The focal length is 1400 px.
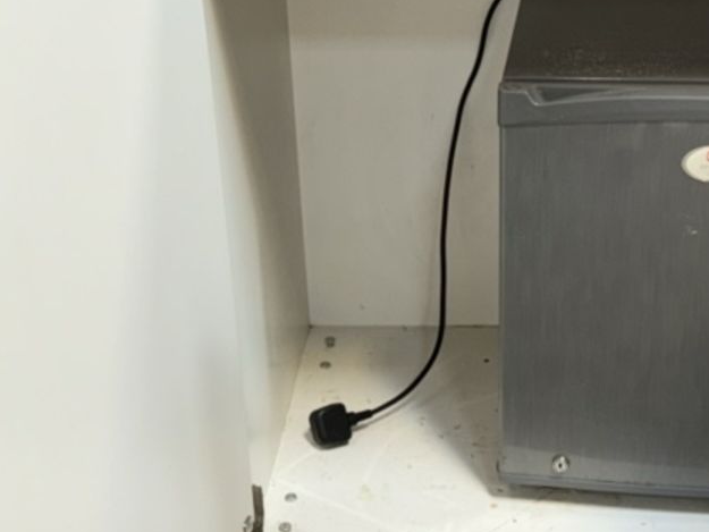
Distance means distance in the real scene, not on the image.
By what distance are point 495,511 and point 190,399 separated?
0.40 meters

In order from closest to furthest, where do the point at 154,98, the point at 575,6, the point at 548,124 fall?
the point at 154,98 → the point at 548,124 → the point at 575,6

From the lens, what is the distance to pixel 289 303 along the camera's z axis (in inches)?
61.4

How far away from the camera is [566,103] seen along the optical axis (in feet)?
3.86

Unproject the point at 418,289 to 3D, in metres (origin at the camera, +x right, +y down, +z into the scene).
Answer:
(0.08, 0.03, 1.71)

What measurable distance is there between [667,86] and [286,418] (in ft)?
1.89

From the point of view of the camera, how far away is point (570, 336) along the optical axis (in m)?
1.28

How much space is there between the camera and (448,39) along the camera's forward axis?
5.16 feet

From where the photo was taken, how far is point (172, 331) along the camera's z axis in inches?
40.8

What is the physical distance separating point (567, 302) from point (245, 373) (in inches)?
11.8

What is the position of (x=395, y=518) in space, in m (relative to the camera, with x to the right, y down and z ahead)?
(0.04, 0.24, 1.34)

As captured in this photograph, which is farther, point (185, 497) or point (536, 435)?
point (536, 435)

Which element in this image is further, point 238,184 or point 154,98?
point 238,184

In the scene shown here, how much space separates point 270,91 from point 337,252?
30cm

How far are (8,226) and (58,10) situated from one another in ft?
0.43

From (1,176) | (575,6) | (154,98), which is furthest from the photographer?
(575,6)

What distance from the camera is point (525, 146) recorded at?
1202 mm

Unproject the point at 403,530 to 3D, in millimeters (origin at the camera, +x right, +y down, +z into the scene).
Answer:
(47, 252, 1326)

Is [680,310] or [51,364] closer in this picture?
[51,364]

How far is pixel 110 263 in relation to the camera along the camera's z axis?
2.96ft

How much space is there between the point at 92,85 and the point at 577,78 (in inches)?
18.9

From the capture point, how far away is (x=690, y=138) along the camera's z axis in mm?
1175

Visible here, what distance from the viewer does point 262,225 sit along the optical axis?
1391mm
